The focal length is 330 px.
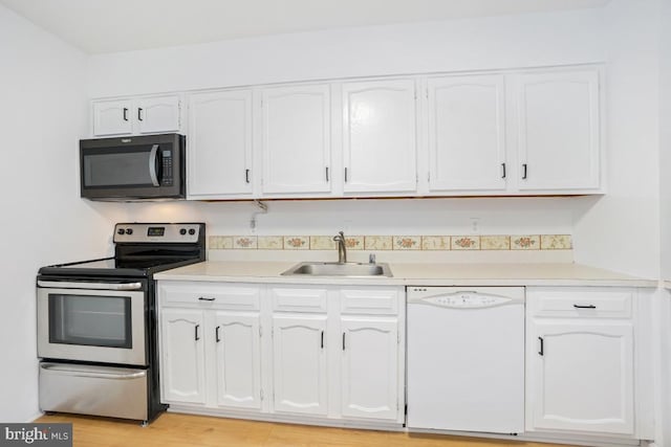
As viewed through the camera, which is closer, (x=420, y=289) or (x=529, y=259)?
(x=420, y=289)

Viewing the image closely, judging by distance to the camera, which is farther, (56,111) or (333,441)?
(56,111)

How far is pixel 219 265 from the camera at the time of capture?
2248mm

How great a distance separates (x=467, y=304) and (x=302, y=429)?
1.15 metres

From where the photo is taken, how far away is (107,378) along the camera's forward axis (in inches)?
73.7

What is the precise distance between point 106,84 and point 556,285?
3.05 metres

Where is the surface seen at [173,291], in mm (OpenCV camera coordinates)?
(-948, 399, 1919)

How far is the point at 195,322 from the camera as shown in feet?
6.23

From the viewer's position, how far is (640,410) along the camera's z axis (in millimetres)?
1619

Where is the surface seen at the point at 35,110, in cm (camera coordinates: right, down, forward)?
(-179, -67, 195)

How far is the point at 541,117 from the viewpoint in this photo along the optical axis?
188 cm

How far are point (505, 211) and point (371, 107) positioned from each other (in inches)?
45.3

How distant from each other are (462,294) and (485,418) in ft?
2.13

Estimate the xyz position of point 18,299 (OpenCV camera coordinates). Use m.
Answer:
(-1.81, 0.44, 1.87)

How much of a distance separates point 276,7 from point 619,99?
195 cm

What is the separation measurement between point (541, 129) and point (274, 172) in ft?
5.25

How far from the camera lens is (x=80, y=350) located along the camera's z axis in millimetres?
1917

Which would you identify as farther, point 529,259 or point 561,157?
point 529,259

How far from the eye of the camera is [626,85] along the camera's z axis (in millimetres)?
1730

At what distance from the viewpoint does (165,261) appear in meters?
2.27

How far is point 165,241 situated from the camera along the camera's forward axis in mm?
2459
